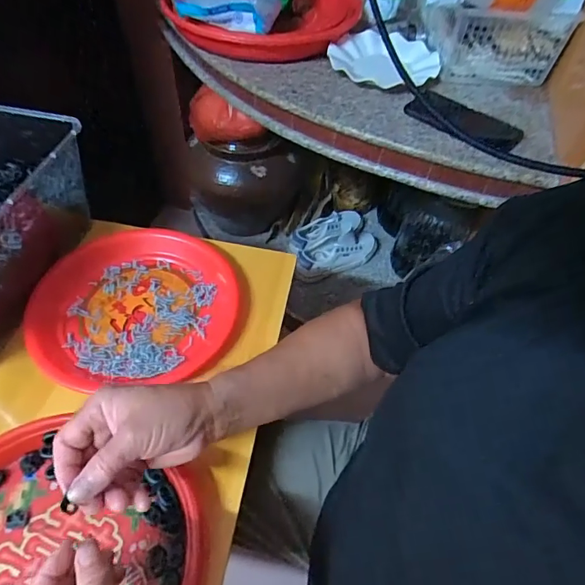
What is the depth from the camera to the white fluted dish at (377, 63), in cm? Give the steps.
Edge pixels: (327, 54), (441, 66)
Physical size parallel to the image plane ≈ 19.6 cm
Apparent size = √((441 - 327)² + (66 - 54)²) = 115 px
Focal length ≈ 440 px
Distance from the camera = focal length × physical size / apparent size = 440 × 19.6 / 115 = 75.0 cm
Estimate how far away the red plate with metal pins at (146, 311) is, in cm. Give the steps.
Edge pixels: (25, 309), (241, 309)
Physical size parallel to the image plane ≈ 25.1 cm
Apparent size = 241 - 25 = 216 px
Distance from the camera = focal length × physical size / apparent size = 440 × 25.1 / 216 = 51.1 cm
